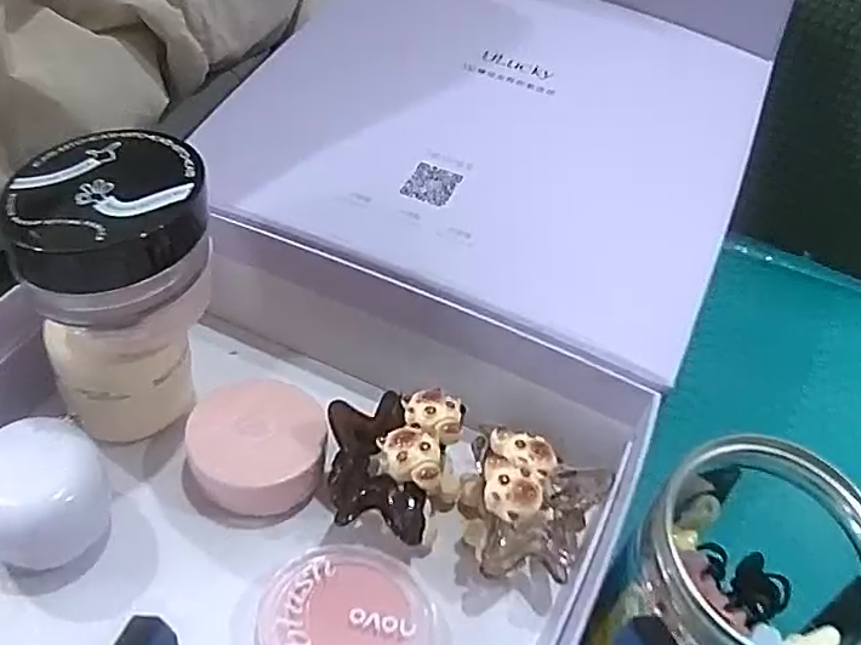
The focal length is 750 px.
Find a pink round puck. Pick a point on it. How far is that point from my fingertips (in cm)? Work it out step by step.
Where the fingertips would meet: pixel (397, 635), depth ≈ 12.9 cm
Pink round puck: pixel (255, 439), depth ≈ 25.0 cm
Forward = object depth - fingertip depth = 25.0 - 12.9 = 12.1 cm
Right of the fingertips ≈ -4.7 cm
Down from the fingertips ≈ -3.3 cm
Straight-line distance = √(forward² + right² + down²) = √(12.1² + (-4.7)² + (-3.3)²) = 13.4 cm
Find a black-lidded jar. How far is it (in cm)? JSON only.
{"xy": [107, 221], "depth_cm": 19.6}
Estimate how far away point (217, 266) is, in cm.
29.7
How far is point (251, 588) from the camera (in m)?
0.238
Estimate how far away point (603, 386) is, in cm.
24.5
